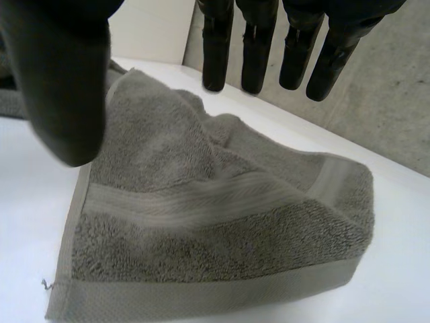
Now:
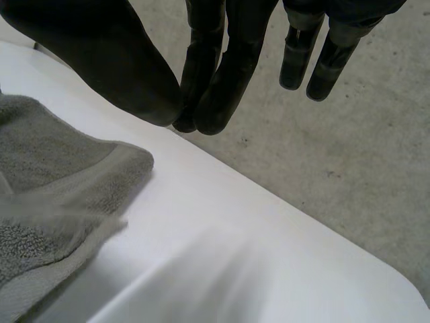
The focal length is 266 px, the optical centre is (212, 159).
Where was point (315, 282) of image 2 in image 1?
out of view
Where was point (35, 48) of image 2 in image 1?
[182, 64]
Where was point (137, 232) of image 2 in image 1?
[406, 259]
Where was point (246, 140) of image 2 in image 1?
out of view
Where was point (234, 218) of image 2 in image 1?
out of view
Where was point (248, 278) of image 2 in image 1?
out of view
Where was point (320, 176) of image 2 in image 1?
out of view
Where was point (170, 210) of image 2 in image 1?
[411, 230]
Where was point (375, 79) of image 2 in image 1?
out of view
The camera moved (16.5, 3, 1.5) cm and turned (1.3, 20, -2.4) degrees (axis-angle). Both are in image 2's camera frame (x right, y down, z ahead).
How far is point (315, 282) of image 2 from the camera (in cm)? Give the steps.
In image 1: out of view, so can't triangulate
Depth ~ 36.0 cm
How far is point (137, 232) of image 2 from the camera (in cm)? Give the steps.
In image 1: (406, 259)
Lens distortion: small
Corrected for the turn = (406, 259) rotated by (-1.3, -20, 2.4) degrees = (286, 255)
Disparity in x = 286 - 137 = 149 px
Pixels from centre = 286 - 212 = 74 px
Depth = (focal length * move right - pixels from centre * move ahead) / disparity = (266 * 16.5 - 74 * 1.5) / 149 = (4389 - 111) / 149 = 4278 / 149 = 28.7 cm
